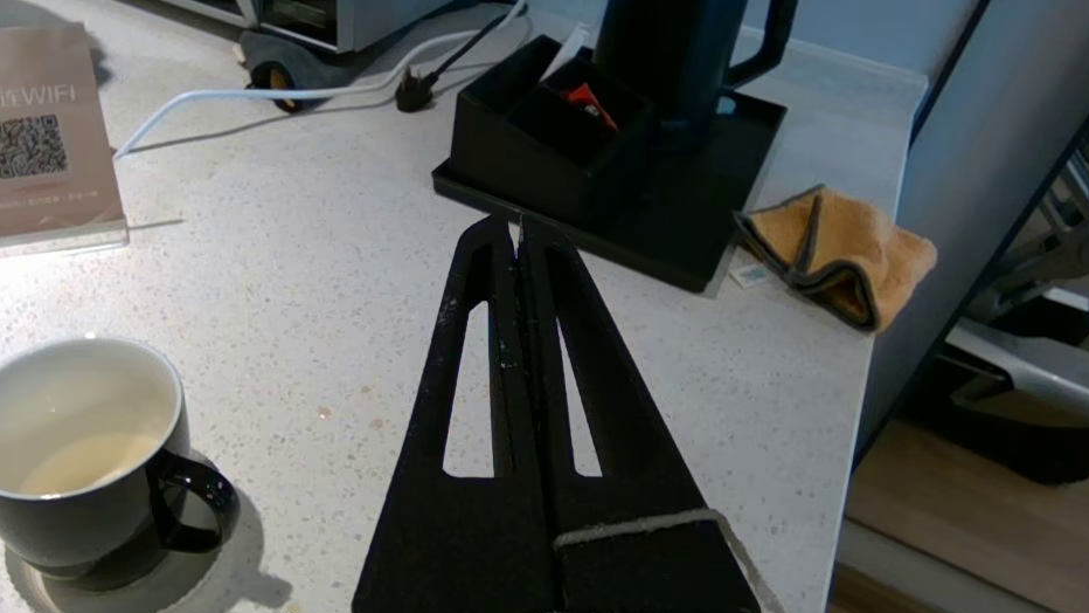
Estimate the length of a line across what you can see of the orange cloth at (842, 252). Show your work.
True size: about 12.4 cm
Edge pixels: (770, 208), (910, 295)
Apparent size = sqrt((910 - 770)^2 + (295 - 208)^2) = 165 px
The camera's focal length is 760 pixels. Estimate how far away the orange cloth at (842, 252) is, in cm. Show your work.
Depth = focal length * true size / apparent size = 760 * 12.4 / 165 = 57.1 cm
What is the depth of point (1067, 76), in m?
0.762
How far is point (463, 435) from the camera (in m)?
0.434
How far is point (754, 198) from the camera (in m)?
0.661
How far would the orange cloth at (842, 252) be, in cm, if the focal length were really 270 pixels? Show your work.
Depth = focal length * true size / apparent size = 270 * 12.4 / 165 = 20.3 cm
